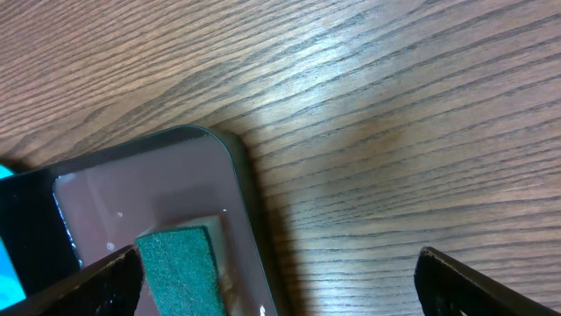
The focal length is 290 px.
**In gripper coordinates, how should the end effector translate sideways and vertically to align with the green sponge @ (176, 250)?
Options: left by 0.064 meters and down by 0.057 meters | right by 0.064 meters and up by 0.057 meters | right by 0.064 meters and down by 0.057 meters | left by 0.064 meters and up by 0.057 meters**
left by 0.064 meters and down by 0.057 meters

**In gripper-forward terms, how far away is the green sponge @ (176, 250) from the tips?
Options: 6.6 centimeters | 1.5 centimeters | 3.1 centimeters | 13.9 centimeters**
6.6 centimeters

